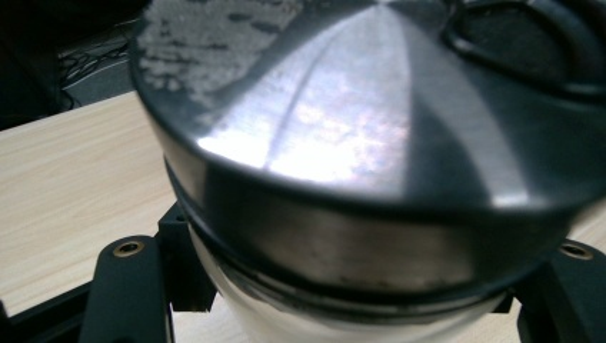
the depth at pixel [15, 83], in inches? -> Looks like 47.7 in.
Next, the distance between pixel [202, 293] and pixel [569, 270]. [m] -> Close to 0.087 m.
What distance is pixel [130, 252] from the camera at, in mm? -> Depth: 73 mm.
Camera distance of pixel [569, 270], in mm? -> It's 65 mm away.
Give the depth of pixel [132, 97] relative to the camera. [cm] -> Approximately 39.9 cm.
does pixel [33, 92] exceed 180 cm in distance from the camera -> nope
